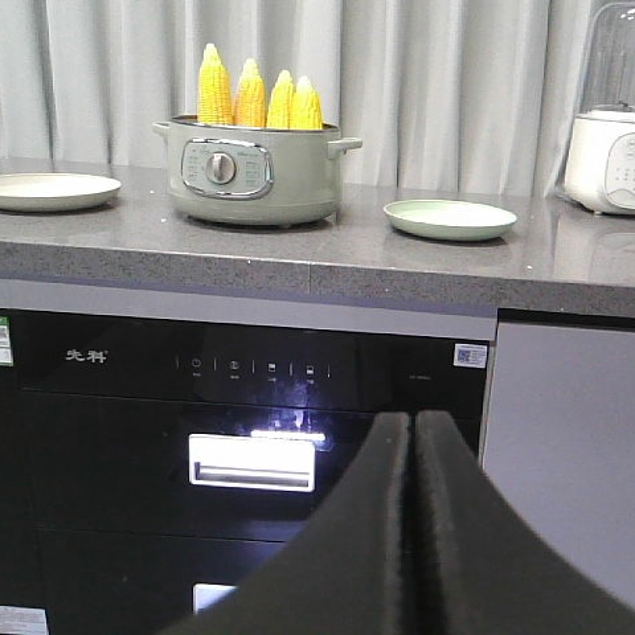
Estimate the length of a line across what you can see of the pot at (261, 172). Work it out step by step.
Actual size ≈ 23.5 cm
Endpoints: (167, 166), (340, 178)
Apparent size = √((340 - 167)² + (178 - 166)²) = 173 px
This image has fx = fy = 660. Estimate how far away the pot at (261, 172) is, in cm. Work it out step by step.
Depth = focal length · actual size / apparent size = 660 · 23.5 / 173 = 89.7 cm
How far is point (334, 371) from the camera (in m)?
0.84
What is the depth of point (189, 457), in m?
0.88
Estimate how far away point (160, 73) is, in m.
1.34
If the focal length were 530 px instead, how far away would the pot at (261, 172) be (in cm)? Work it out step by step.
Depth = focal length · actual size / apparent size = 530 · 23.5 / 173 = 72.0 cm
